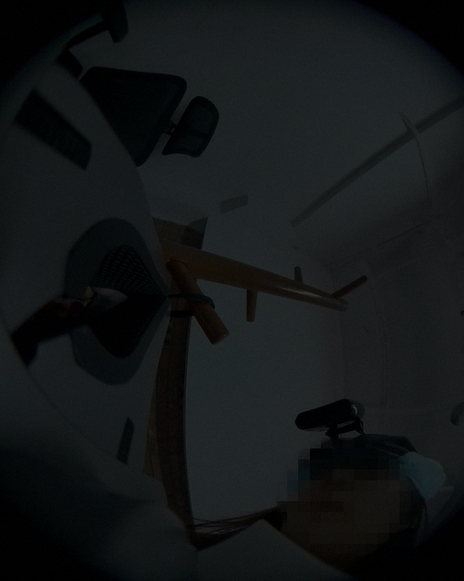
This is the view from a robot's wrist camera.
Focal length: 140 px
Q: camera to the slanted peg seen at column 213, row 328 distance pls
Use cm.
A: 11.3 centimetres or so.
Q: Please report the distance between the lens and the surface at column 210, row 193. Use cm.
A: It's about 83.7 centimetres away.
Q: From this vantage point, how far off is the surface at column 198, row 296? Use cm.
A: Close to 11.6 centimetres.
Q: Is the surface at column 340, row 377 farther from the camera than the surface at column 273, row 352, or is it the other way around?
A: The surface at column 340, row 377 is further away.
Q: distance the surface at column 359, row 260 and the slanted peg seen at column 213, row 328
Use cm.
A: Approximately 197.2 centimetres.
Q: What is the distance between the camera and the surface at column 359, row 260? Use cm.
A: Approximately 128.3 centimetres.
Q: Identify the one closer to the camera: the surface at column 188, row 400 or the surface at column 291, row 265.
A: The closer one is the surface at column 188, row 400.
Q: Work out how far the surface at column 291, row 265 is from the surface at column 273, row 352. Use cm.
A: ~77.3 centimetres
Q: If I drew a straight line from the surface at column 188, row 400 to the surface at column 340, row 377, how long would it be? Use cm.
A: Just about 155.9 centimetres.
